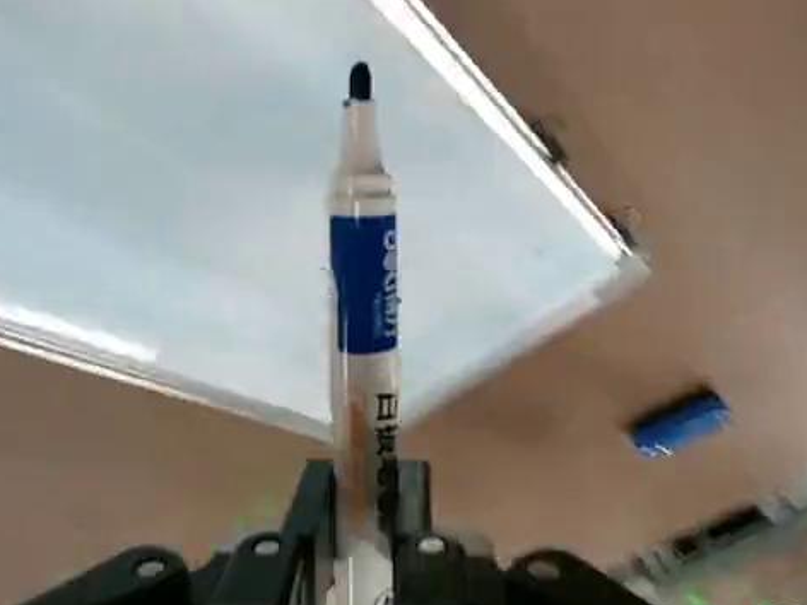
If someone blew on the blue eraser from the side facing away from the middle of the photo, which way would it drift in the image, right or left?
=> left
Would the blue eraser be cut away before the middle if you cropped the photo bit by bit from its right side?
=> yes
